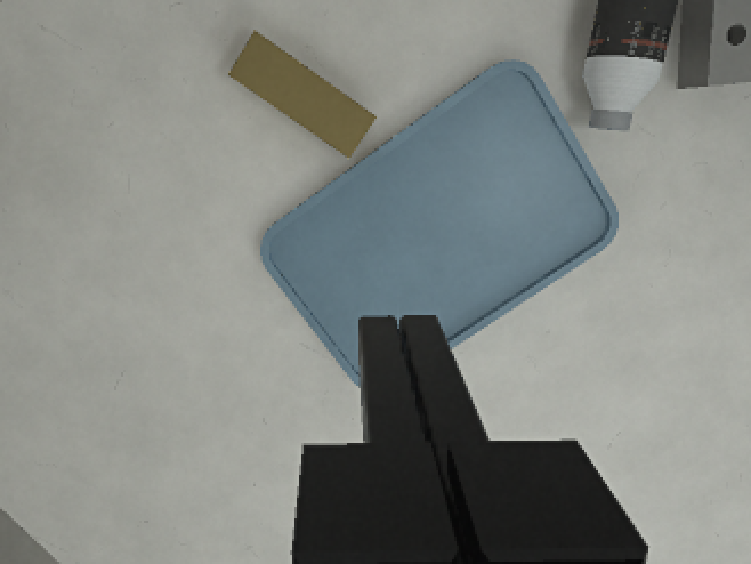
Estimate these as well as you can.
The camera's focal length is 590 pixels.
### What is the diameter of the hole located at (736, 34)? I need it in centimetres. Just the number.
1.5

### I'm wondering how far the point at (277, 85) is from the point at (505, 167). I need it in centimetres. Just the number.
20.0

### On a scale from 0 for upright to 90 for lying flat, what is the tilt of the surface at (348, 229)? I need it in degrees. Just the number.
90

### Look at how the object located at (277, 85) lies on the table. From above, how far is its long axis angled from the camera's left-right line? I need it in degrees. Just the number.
35

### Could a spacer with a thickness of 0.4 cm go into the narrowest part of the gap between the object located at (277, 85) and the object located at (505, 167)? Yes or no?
Yes.

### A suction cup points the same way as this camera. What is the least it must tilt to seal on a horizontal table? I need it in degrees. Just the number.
16

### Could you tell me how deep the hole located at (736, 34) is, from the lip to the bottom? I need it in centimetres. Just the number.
1.7

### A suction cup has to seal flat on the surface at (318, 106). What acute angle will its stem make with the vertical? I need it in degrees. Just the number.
0

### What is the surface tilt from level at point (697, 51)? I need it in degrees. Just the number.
90

